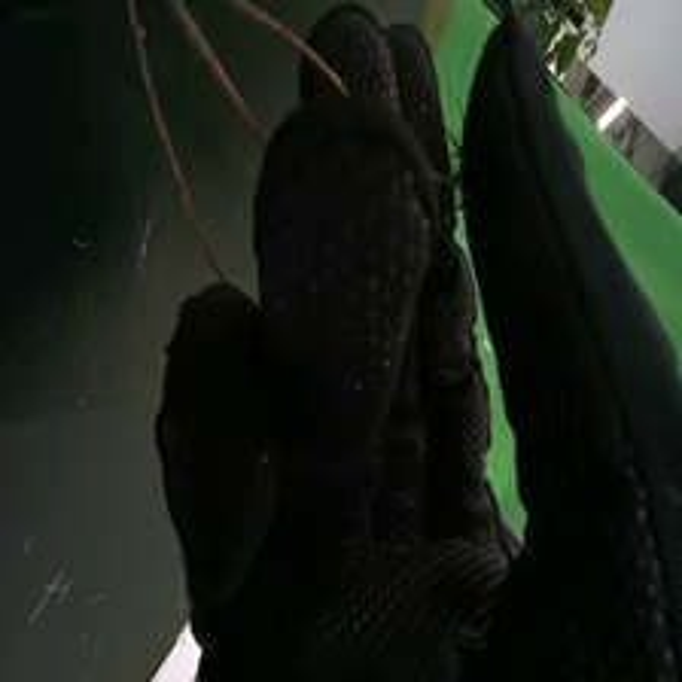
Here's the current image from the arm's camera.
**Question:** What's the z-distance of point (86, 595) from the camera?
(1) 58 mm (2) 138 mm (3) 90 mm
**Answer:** (2)

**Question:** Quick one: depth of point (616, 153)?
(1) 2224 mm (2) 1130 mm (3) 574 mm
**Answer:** (2)

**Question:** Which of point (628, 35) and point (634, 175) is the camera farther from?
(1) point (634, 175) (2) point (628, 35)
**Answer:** (2)

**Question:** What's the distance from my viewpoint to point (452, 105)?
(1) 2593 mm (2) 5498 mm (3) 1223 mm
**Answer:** (3)

